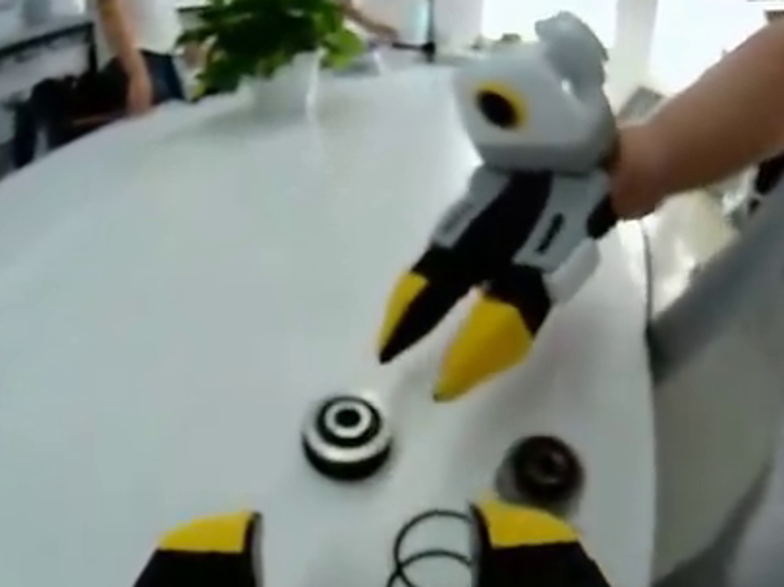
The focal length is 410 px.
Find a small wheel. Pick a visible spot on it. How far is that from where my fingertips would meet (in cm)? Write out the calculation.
Where the fingertips would meet: pixel (369, 514), depth ≈ 11.6 cm
Small wheel: pixel (348, 435), depth ≈ 17.8 cm
Ahead = object depth − fingertip depth = 17.8 − 11.6 = 6.2 cm
Right of the fingertips ≈ -0.8 cm
Down from the fingertips ≈ -0.8 cm
Straight-line distance = √(ahead² + right² + down²) = √(6.2² + (-0.8)² + (-0.8)²) = 6.3 cm
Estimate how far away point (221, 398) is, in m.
0.220
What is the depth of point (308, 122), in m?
0.686
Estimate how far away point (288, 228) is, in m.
0.365
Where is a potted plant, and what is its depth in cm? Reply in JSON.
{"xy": [265, 39], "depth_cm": 59.6}
